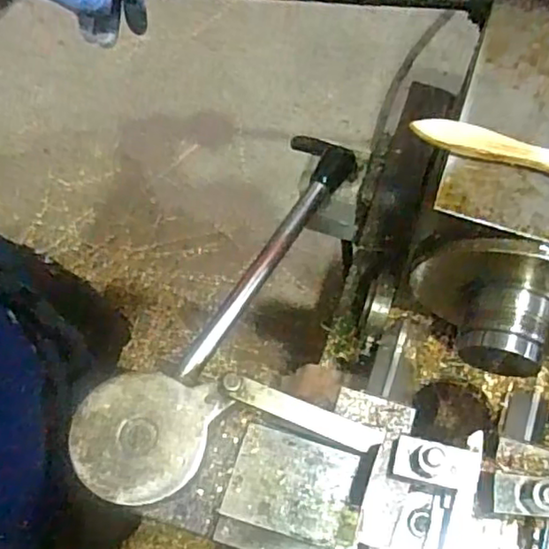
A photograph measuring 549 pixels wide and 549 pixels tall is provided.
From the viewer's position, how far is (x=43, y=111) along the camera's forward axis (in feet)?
5.570

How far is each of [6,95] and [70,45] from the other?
204 mm

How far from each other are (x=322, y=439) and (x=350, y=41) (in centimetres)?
146.5

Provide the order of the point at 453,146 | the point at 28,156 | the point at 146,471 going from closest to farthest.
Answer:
the point at 453,146, the point at 146,471, the point at 28,156

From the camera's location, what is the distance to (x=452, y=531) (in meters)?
0.397

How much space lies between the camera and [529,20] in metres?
0.428

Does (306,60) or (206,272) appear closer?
(206,272)

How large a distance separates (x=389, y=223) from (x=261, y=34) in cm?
119.8

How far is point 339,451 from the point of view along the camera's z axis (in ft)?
1.510

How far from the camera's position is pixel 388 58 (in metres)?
1.694

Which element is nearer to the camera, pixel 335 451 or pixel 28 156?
pixel 335 451

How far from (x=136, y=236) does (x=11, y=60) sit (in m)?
0.614

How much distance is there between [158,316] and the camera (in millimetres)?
1467

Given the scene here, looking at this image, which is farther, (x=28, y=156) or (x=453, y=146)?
(x=28, y=156)

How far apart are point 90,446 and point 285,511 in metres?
0.150

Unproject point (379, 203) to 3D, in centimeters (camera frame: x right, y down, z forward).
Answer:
(12.4, -8.0, 74.5)

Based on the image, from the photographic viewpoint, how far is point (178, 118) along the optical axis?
5.433ft

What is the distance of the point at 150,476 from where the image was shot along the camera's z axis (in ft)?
1.476

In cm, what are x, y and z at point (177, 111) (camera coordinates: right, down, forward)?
(-23.6, -39.3, 166.2)

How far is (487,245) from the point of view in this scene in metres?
0.385

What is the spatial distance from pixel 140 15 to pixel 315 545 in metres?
0.497

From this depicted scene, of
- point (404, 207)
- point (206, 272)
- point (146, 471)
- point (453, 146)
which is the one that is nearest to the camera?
point (453, 146)

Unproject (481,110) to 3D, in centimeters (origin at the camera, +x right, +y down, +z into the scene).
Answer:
(13.1, -10.1, 40.7)
